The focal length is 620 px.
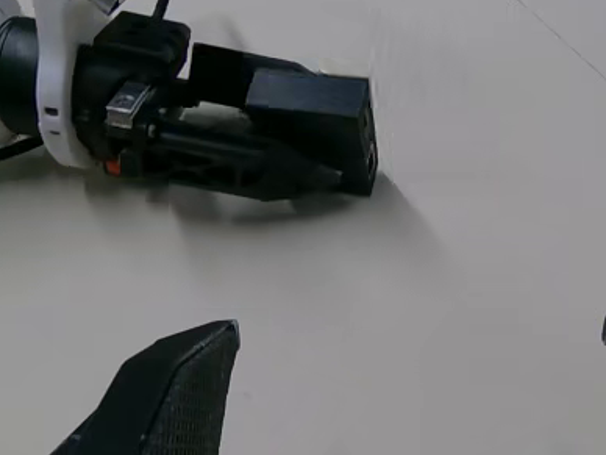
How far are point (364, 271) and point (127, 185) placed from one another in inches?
4.43

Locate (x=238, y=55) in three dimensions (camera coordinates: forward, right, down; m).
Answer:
(0.265, -0.026, -0.071)

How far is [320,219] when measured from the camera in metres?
0.253

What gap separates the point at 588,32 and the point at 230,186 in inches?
9.16

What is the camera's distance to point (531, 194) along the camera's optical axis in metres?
0.256

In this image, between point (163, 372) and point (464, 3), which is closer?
point (163, 372)

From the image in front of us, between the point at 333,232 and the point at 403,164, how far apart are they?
4.9 cm

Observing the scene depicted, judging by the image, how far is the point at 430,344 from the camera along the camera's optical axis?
0.682 ft

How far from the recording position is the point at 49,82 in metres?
0.238

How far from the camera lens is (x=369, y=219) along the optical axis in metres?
0.252

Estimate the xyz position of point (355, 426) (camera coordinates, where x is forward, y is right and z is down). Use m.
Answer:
(0.188, 0.016, 0.062)

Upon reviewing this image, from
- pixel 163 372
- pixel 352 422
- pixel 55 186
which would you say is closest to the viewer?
pixel 163 372

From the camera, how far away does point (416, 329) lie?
21.4 cm

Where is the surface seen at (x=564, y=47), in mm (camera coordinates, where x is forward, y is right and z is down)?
(334, 143, -98)

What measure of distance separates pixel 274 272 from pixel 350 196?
0.049 metres

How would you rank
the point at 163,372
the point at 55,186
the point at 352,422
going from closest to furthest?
the point at 163,372, the point at 352,422, the point at 55,186

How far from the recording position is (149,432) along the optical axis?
0.066 m

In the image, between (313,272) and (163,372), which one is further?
(313,272)

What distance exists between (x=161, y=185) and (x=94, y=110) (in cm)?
4.5

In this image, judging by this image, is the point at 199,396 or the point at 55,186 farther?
the point at 55,186

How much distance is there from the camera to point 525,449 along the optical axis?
0.573 feet

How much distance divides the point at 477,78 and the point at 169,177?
166 millimetres

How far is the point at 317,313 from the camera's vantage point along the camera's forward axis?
0.733 feet
